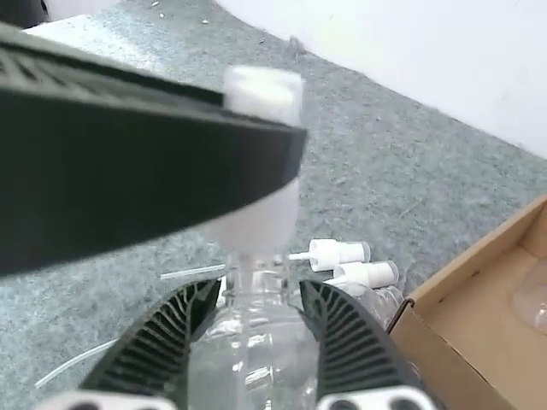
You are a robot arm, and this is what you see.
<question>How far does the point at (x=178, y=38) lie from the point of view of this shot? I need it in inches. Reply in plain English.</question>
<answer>From the viewpoint of this photo, the point at (x=178, y=38) is 18.9 inches away.</answer>
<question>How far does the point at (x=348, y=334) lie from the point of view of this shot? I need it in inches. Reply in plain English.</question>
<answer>From the viewpoint of this photo, the point at (x=348, y=334) is 3.8 inches away.</answer>
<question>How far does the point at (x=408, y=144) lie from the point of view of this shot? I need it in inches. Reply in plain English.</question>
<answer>From the viewpoint of this photo, the point at (x=408, y=144) is 14.6 inches away.</answer>
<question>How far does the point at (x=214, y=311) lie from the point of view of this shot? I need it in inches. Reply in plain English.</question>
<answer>From the viewpoint of this photo, the point at (x=214, y=311) is 4.4 inches away.</answer>
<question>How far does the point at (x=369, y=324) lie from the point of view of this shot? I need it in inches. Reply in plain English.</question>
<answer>From the viewpoint of this photo, the point at (x=369, y=324) is 3.8 inches away.</answer>
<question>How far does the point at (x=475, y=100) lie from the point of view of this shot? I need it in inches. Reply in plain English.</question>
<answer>From the viewpoint of this photo, the point at (x=475, y=100) is 16.7 inches away.</answer>
